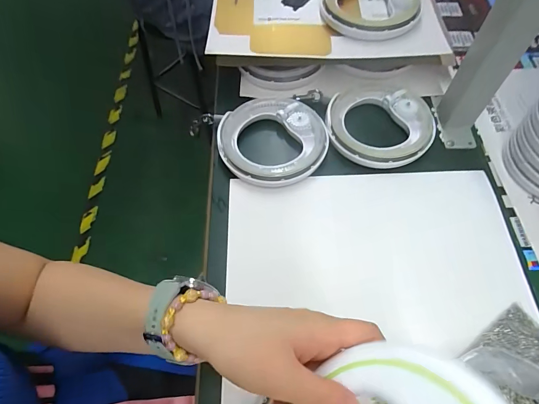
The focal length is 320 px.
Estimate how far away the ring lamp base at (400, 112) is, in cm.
40.1
